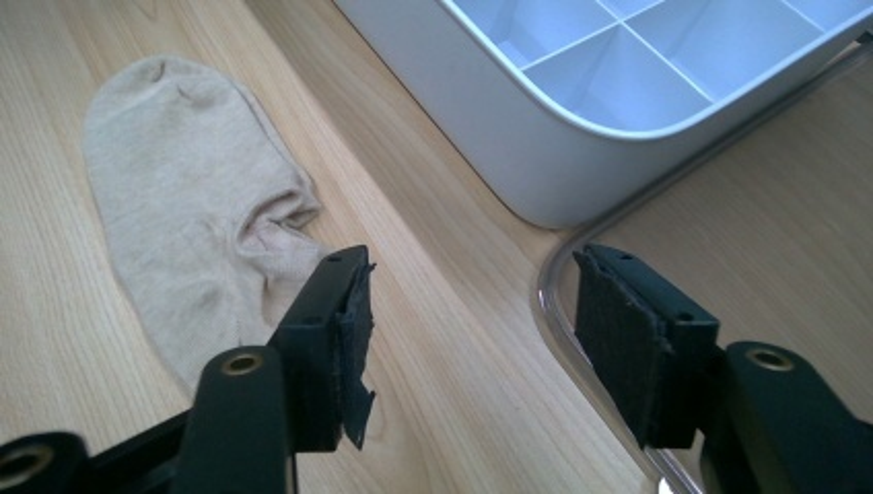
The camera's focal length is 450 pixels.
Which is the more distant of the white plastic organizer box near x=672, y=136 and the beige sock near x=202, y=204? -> the beige sock
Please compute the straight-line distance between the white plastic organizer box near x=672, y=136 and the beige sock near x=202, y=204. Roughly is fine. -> 20 cm
